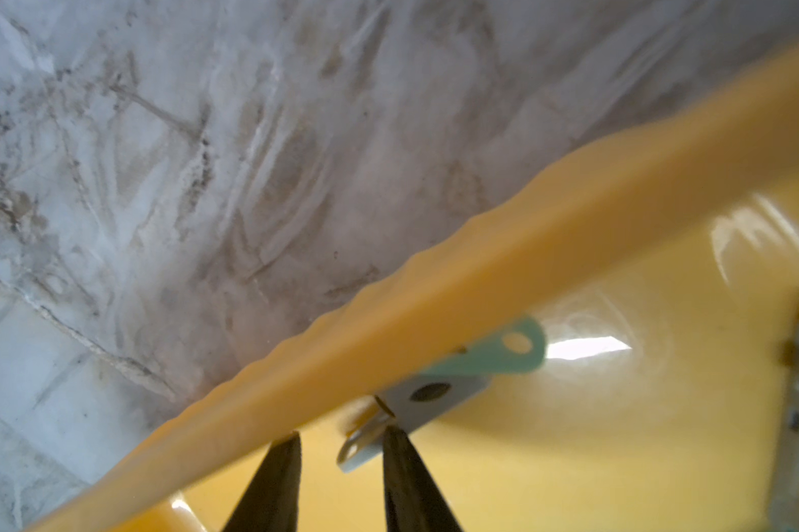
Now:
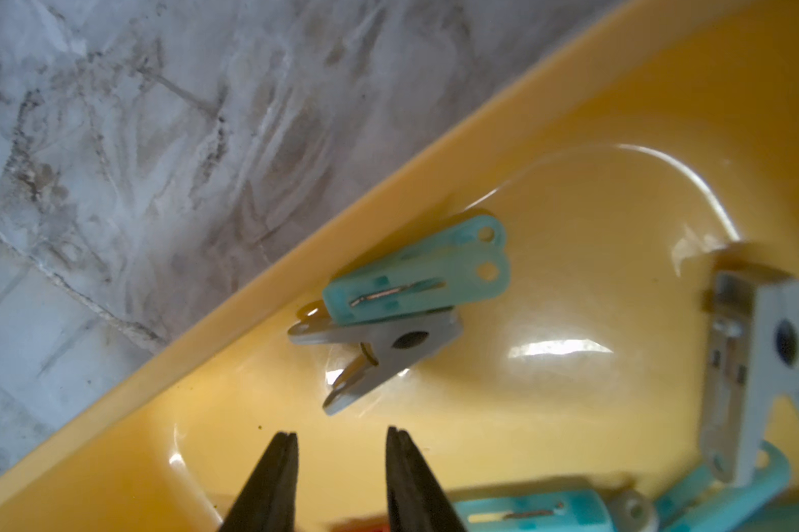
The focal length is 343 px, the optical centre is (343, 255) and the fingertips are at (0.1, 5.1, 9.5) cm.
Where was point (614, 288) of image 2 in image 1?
[667, 335]
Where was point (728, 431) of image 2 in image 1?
out of view
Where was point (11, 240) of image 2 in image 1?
out of view
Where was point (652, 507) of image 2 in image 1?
out of view
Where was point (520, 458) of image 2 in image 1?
[550, 514]
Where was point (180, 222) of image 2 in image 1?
[166, 254]
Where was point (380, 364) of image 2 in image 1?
[396, 416]
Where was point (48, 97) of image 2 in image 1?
[18, 120]
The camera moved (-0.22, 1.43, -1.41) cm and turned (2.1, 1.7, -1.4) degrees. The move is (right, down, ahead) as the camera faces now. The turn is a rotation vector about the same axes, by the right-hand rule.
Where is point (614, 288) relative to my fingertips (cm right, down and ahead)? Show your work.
In image 1: (667, 335)
Lens distortion: small
With the camera's turn undone = (667, 335) rotated by (-2.1, -1.7, 1.4) degrees = (649, 354)
Parallax in y = 354 - 288 = 66 px
Pixels from centre = 354 - 255 = 99 px
Depth = (focal length × move down - pixels from centre × move ahead) / parallax = (343 × 1.43 - 99 × (-1.41)) / 66 = (490.49 - (-139.59)) / 66 = 630.08 / 66 = 9.5 cm
Right of the camera = (x - centre x) × depth / focal length = (614 - 343) × 9.5 / 343 = 7.5 cm
Down from the camera = (y - centre y) × depth / focal length = (288 - 255) × 9.5 / 343 = 0.9 cm
Offset = (right, down, depth) - fingertips = (7.5, 0.9, 9.5) - (0.1, 5.1, 9.5) = (7.4, -4.2, 0.0) cm
Between the fingers? no
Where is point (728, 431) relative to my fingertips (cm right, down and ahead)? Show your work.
In image 1: out of view, so can't triangulate
Depth by eye ≈ 9.3 cm
Right of the camera ≈ 10.5 cm
Down from the camera ≈ 4.5 cm
Offset = (right, down, depth) - fingertips = (10.5, 4.5, 9.3) - (0.1, 5.1, 9.5) = (10.4, -0.6, -0.2) cm
Between the fingers? no
